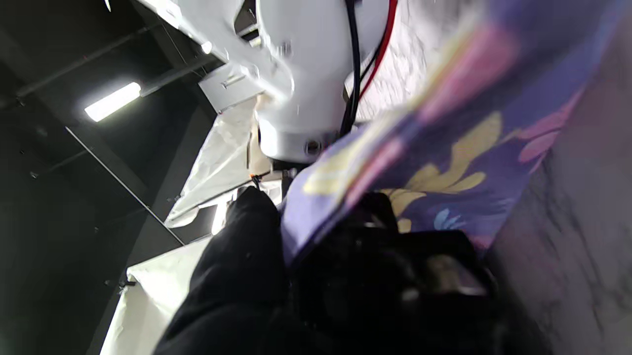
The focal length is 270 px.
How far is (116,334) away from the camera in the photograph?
946mm

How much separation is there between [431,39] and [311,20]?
0.121 meters

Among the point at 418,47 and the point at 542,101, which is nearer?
the point at 542,101

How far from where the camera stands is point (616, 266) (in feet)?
0.428

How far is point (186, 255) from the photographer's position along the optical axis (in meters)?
1.069

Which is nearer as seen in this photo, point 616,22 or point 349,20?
point 616,22

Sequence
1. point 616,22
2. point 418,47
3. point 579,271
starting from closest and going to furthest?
point 616,22 → point 579,271 → point 418,47

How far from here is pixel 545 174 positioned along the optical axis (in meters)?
0.155

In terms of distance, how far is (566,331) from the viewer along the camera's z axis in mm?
191

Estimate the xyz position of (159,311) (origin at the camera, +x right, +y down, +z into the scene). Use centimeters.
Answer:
(-54.7, 44.9, 97.7)

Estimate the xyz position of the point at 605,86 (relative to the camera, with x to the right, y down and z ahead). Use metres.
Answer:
(0.118, -0.040, 0.105)

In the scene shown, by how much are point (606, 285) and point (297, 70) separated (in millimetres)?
211

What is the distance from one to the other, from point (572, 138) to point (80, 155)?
12.722 ft

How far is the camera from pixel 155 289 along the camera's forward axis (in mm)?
1038

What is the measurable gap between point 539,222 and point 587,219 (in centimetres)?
3.9

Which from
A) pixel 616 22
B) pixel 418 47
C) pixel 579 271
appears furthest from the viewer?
pixel 418 47

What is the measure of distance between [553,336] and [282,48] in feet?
0.968

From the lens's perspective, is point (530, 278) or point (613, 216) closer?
point (613, 216)

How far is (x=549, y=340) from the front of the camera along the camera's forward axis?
0.220 m

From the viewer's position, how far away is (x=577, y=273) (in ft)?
0.522

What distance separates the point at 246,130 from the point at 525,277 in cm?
208.1

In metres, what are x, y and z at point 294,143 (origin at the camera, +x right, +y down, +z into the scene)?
(-0.011, -0.032, 0.194)

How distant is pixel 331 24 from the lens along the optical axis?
156 millimetres
